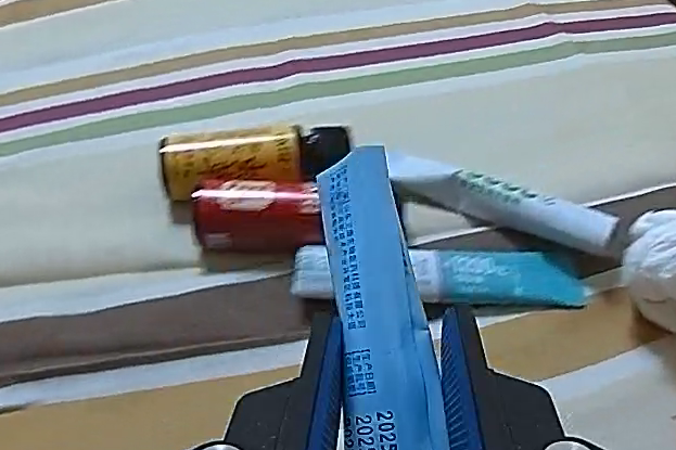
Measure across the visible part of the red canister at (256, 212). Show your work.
True size: about 2.5 cm
Endpoints: (256, 180), (256, 255)
Size in pixels = 255 - 180 = 75 px
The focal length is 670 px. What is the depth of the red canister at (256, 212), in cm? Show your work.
Distance from the camera = focal length * true size / size in pixels = 670 * 2.5 / 75 = 22.3 cm
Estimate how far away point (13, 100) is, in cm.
28.7
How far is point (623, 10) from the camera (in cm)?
36.0
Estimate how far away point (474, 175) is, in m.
0.238
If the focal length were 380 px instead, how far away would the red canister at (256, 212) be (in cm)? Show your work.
Distance from the camera = focal length * true size / size in pixels = 380 * 2.5 / 75 = 12.7 cm
